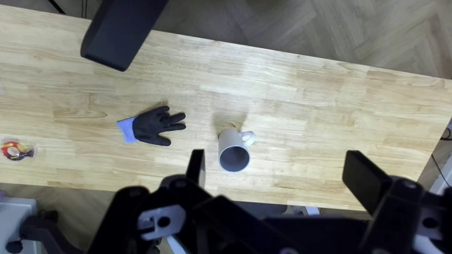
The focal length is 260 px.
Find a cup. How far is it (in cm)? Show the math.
Pixel: (229, 138)
Edges: (227, 171), (238, 130)
Apparent span = √((238 − 227)² + (171 − 130)²) = 42 px
Physical span ≈ 12.7 cm
Distance = focal length × physical span / apparent span = 260 × 12.7 / 42 = 78.6 cm
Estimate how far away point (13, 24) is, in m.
0.63
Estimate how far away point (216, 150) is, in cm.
81.2
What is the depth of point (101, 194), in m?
1.65
